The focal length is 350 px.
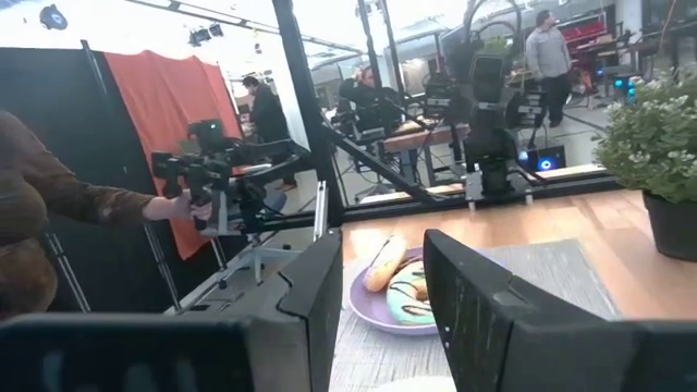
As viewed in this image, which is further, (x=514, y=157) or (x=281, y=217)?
(x=281, y=217)

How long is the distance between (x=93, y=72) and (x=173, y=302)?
146.7 cm

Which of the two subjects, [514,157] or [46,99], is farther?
[46,99]

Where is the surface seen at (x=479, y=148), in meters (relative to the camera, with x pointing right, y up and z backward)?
(0.257, 0.093, -0.689)

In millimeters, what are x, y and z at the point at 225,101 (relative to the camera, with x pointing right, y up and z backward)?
(-1049, 815, -3034)

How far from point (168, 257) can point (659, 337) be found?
2597 mm

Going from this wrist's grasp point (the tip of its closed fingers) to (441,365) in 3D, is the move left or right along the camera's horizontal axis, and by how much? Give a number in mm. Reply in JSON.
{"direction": "right", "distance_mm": 81}

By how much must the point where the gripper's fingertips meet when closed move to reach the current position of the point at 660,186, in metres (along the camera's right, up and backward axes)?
(0.319, 0.029, -0.260)

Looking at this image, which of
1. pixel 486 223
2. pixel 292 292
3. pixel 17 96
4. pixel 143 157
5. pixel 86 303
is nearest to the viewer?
pixel 292 292

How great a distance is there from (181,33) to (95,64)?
1323 mm

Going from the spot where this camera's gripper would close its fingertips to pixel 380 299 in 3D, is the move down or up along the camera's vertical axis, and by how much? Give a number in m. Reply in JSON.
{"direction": "down", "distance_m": 0.120}

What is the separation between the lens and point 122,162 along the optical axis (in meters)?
2.095

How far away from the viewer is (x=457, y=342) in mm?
82

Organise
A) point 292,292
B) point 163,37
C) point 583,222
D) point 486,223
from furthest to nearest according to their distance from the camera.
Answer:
1. point 163,37
2. point 486,223
3. point 583,222
4. point 292,292

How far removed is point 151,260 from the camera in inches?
86.84

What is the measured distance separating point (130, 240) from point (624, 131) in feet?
7.769

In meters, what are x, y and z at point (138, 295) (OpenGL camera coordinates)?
(-1.254, -0.595, -2.104)

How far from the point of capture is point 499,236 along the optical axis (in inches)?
22.82

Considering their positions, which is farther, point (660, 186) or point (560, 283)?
point (560, 283)

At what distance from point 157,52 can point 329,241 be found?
2.822m

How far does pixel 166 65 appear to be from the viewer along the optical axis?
244.1 cm

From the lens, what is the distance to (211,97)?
2865 mm

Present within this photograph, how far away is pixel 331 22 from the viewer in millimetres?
3610

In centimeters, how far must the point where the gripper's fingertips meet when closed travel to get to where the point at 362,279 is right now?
44.1

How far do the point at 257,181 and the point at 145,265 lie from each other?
170.2cm

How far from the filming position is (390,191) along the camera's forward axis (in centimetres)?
86.4

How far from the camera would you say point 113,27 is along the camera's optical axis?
8.493 feet
